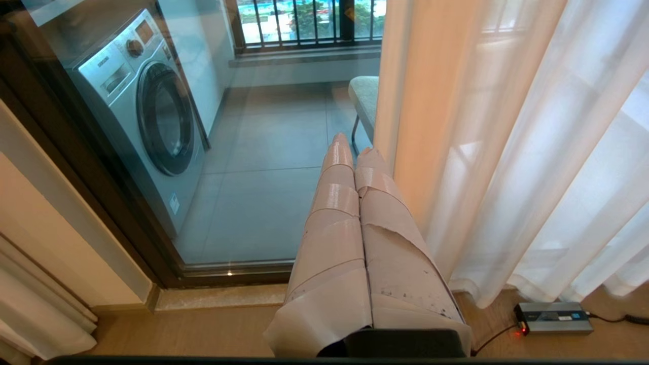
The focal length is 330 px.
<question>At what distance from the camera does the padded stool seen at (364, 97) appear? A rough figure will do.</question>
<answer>78 cm</answer>
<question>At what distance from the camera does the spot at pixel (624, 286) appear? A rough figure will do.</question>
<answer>120 cm</answer>
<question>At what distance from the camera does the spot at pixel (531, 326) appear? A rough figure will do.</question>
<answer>115 cm</answer>
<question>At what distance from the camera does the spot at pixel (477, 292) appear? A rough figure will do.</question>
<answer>122 cm</answer>
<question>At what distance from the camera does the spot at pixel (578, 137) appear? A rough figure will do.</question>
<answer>68 cm</answer>
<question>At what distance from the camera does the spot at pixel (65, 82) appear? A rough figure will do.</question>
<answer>73 cm</answer>
